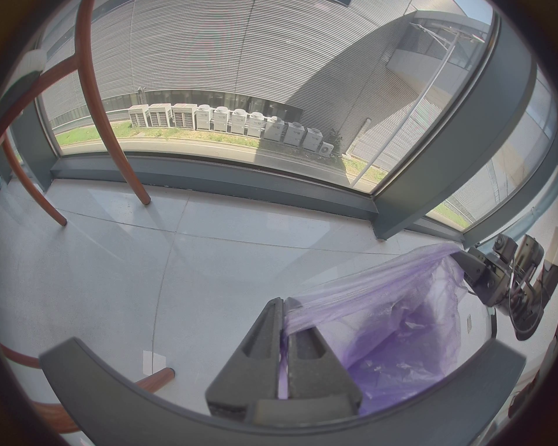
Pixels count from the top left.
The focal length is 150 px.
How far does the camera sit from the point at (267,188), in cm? 41.2 centimetres.
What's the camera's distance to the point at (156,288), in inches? 10.0 inches.
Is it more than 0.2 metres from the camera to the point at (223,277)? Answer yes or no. Yes.
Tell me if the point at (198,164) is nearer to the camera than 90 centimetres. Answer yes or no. Yes.
